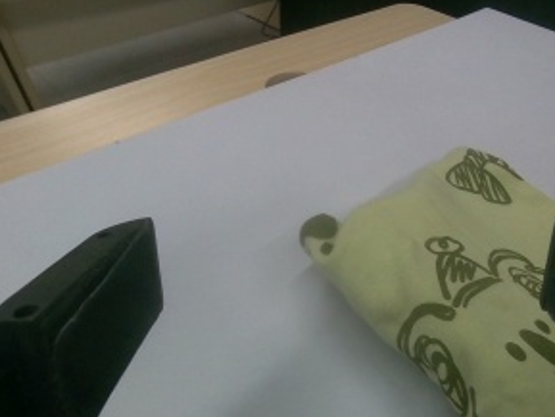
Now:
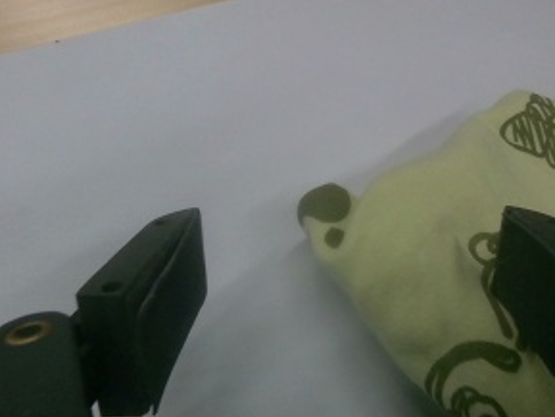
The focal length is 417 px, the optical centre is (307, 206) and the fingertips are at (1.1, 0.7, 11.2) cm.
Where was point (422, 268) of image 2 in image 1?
[388, 261]
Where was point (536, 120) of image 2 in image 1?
[472, 167]
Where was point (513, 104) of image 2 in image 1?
[455, 157]
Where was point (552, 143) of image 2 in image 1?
[484, 183]
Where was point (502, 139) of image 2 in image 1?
[447, 182]
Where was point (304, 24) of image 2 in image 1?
[298, 109]
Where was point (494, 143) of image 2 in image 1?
[442, 185]
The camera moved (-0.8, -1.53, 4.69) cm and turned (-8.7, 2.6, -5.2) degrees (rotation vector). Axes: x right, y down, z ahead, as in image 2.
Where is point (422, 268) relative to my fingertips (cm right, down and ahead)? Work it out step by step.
In image 1: (388, 261)
Lens distortion: small
Corrected for the turn = (388, 261) rotated by (8.7, -2.6, 5.2) degrees = (365, 203)
Disparity in y = 203 − 268 = -65 px
Pixels from centre = 203 − 206 = -3 px
Depth = (focal length × move down − pixels from centre × move ahead) ÷ disparity = (417 × (-1.53) − (-3) × 4.69) ÷ (-65) = (-638.01 − (-14.07)) ÷ (-65) = -623.94 ÷ (-65) = 9.6 cm
Right of the camera = (x − centre x) × depth ÷ focal length = (422 − 307) × 9.6 ÷ 417 = 2.6 cm
Down from the camera = (y − centre y) × depth ÷ focal length = (268 − 206) × 9.6 ÷ 417 = 1.4 cm
Offset = (right, down, depth) − fingertips = (2.6, 1.4, 9.6) − (1.1, 0.7, 11.2) = (1.5, 0.7, -1.6) cm
Between the fingers? yes
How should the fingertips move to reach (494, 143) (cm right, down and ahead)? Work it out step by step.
In image 1: (442, 185)
Lens distortion: small
Corrected for the turn = (442, 185) rotated by (8.7, -2.6, 5.2) degrees = (428, 133)
Disparity in x = 428 − 494 = -66 px
Pixels from centre = 428 − 307 = 121 px
Depth = (focal length × move right − pixels from centre × move ahead) ÷ disparity = (417 × (-0.8) − 121 × 4.69) ÷ (-66) = (-333.6 − 567.49) ÷ (-66) = -901.09 ÷ (-66) = 13.7 cm
Right of the camera = (x − centre x) × depth ÷ focal length = (494 − 307) × 13.7 ÷ 417 = 6.1 cm
Down from the camera = (y − centre y) × depth ÷ focal length = (143 − 206) × 13.7 ÷ 417 = -2.1 cm
Offset = (right, down, depth) − fingertips = (6.1, -2.1, 13.7) − (1.1, 0.7, 11.2) = (5.0, -2.8, 2.5) cm
Between the fingers? no
